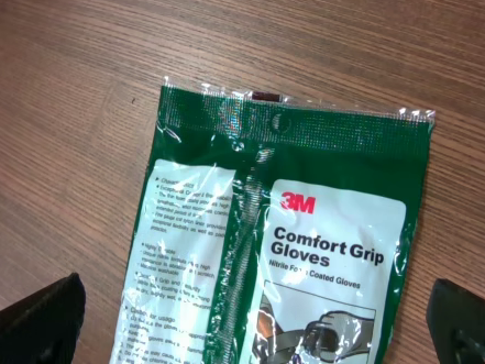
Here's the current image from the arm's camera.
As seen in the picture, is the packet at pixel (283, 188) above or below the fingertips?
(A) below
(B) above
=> B
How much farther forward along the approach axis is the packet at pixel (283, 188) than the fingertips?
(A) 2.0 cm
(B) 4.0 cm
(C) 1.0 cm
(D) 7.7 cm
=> D
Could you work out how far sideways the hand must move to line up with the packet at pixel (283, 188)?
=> right: 1.2 cm
